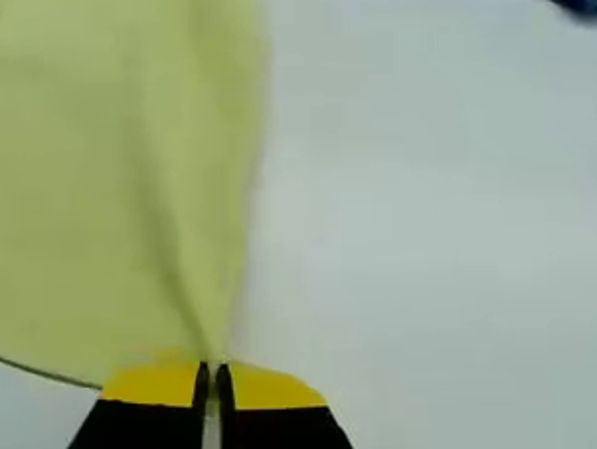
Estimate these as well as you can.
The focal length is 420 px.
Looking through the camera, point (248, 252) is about 141 mm away.
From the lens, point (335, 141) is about 159 mm away.
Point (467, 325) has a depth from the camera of 133 mm.
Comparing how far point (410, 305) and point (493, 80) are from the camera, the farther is point (493, 80).
